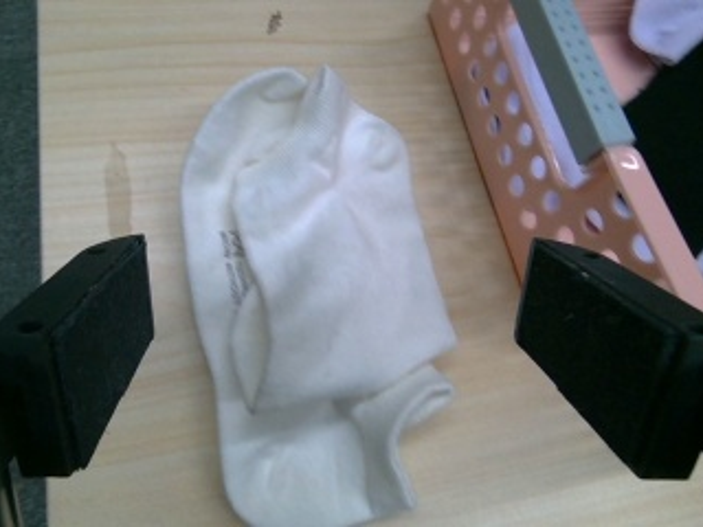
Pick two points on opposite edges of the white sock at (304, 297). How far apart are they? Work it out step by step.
Actual size ≈ 9.3 cm
Opposite edges: (197, 316), (433, 276)
Size in the image = √((433 - 197)² + (316 - 276)²) = 239 px
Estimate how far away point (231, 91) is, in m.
0.20
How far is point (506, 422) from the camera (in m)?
0.20
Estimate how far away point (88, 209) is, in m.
0.20
